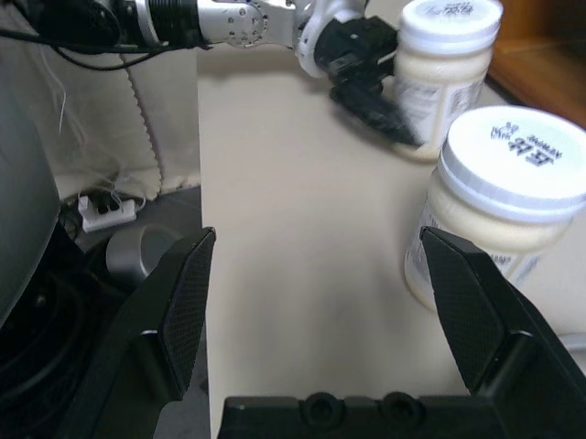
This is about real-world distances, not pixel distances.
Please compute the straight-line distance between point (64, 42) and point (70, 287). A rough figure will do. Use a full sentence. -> The direct distance between point (64, 42) and point (70, 287) works out to 21 cm.
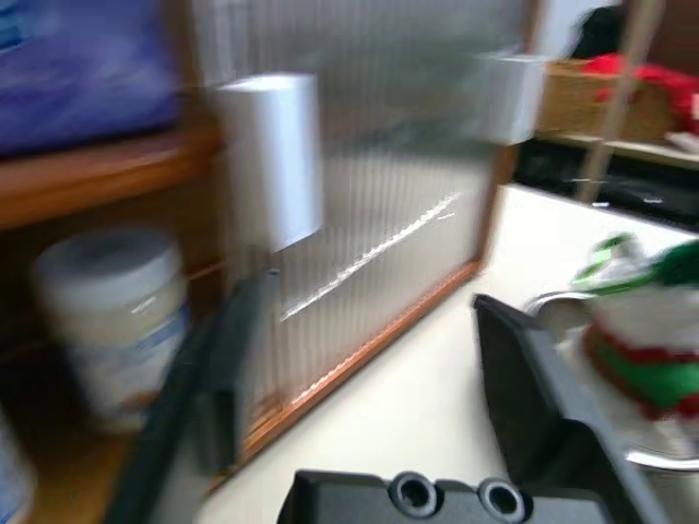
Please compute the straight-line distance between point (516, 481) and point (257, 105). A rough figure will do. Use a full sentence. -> The direct distance between point (516, 481) and point (257, 105) works out to 13 cm.
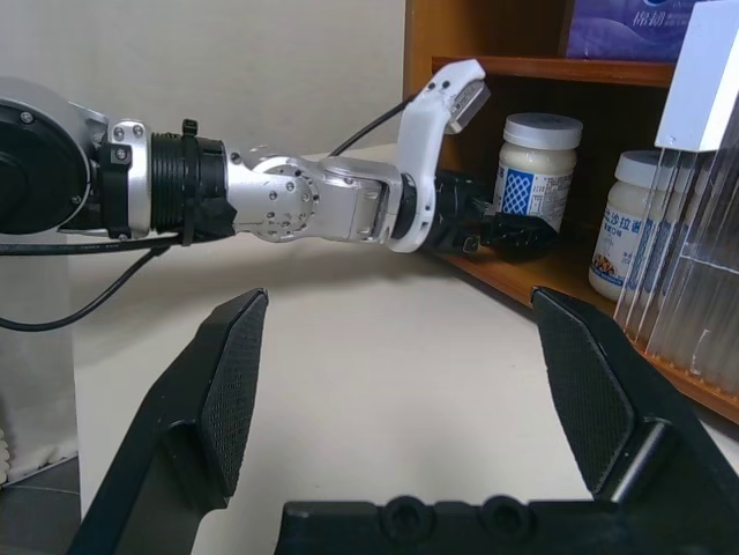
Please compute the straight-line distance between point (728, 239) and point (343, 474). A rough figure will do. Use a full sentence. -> The direct distance between point (728, 239) and point (343, 474) works out to 21 cm.
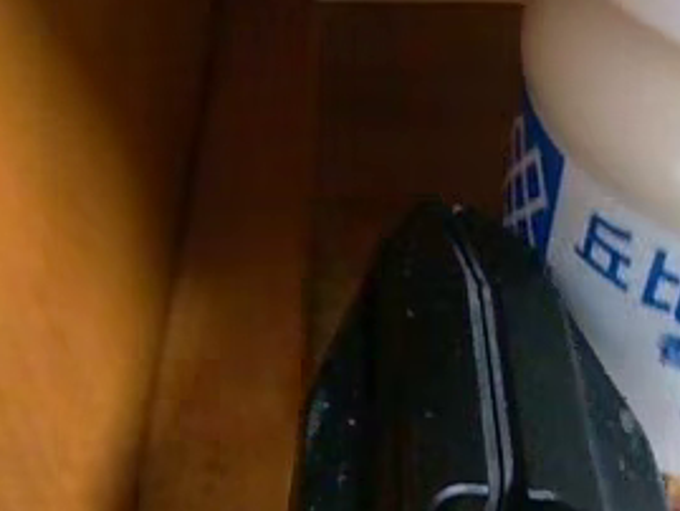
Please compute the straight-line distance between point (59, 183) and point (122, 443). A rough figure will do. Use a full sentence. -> The direct distance between point (59, 183) and point (122, 443) works out to 4 cm.
